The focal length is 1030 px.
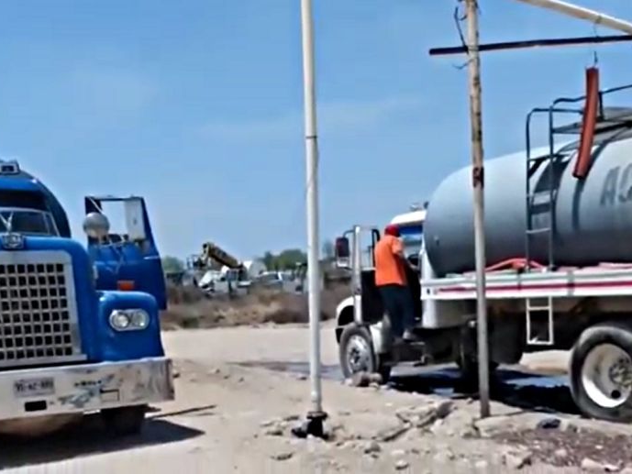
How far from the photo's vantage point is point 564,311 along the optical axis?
35.8 feet

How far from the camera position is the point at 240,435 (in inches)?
365

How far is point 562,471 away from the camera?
7357 mm

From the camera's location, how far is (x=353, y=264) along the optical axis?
14.5 meters

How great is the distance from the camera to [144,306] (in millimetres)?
9588

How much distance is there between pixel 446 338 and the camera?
13.5 m

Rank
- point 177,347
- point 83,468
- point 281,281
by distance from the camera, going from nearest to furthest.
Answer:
point 83,468 → point 177,347 → point 281,281

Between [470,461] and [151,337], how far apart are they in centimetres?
331

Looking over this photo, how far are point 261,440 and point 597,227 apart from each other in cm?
400

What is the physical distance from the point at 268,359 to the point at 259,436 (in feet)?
39.4

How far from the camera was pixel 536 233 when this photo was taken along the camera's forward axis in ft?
36.3

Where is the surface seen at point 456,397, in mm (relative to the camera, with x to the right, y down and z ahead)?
(1693, 1936, 12404)

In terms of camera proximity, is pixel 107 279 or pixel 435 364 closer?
pixel 107 279

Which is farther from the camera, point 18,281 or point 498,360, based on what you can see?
point 498,360

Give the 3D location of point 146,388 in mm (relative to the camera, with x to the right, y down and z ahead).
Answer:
(-1508, 1345, 9157)

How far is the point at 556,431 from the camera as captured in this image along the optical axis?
30.0ft

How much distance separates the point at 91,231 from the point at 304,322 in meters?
27.3

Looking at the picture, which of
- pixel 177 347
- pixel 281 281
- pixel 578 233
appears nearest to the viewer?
pixel 578 233

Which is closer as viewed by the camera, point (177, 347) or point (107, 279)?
point (107, 279)

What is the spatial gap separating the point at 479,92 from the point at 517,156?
1.66m

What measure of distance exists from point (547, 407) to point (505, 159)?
2.88 m

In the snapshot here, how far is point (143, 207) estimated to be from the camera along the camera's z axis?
36.4 ft

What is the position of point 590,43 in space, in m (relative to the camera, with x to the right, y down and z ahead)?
(3.31, -2.34, 12.42)
